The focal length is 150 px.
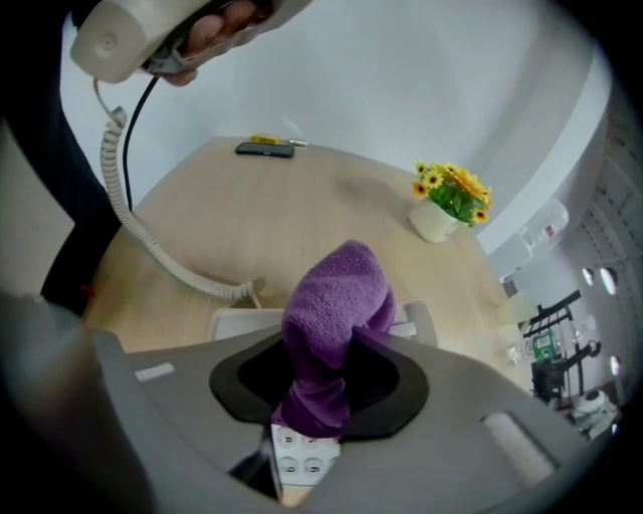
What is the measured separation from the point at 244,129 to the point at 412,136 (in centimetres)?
66.9

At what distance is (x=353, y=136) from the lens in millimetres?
499

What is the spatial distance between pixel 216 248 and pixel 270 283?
3.73 inches

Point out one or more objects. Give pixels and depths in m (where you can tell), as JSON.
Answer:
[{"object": "curly white cord", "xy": [132, 217]}, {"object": "fluffy purple cloth", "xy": [337, 300], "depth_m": 0.086}]

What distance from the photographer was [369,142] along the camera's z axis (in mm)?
519

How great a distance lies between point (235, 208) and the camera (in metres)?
0.24

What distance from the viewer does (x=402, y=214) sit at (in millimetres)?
356

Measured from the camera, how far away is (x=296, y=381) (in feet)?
0.28

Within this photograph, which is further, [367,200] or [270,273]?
[367,200]

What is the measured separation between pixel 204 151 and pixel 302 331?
58.0 cm

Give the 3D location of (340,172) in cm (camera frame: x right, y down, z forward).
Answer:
(5.0, -23.6, 40.9)

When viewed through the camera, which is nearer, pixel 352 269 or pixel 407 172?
pixel 352 269

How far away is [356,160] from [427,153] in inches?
14.65

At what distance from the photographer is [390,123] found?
455mm

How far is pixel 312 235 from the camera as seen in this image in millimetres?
241

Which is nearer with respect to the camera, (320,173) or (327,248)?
(327,248)

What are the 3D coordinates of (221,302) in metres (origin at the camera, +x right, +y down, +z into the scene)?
(-0.114, 0.056, 0.149)

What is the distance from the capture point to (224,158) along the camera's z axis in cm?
33.8
